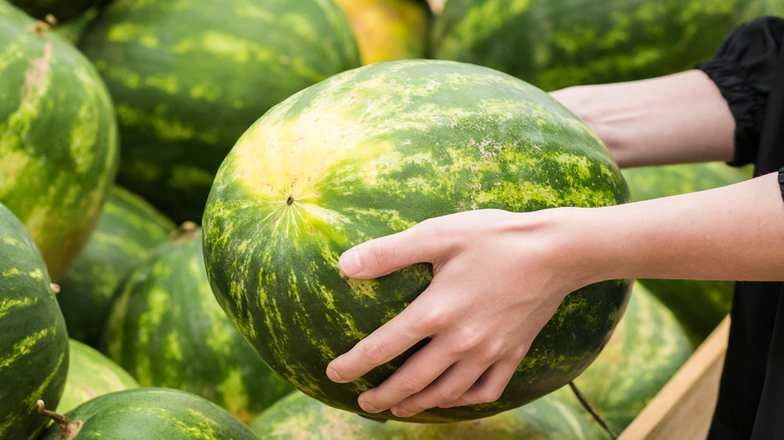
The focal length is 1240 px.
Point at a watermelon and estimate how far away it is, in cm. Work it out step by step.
Location: (387, 190)
Endpoints: (206, 253), (616, 169)
Size in the image = sqrt((616 - 206)**2 + (253 - 169)**2) = 419 px
Actual size ~ 27.0 cm
Distance = focal length * actual size / size in the image = 1240 * 27.0 / 419 = 79.9 cm
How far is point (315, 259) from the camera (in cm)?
77.3
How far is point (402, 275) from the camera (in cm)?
76.7
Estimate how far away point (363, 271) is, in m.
0.746
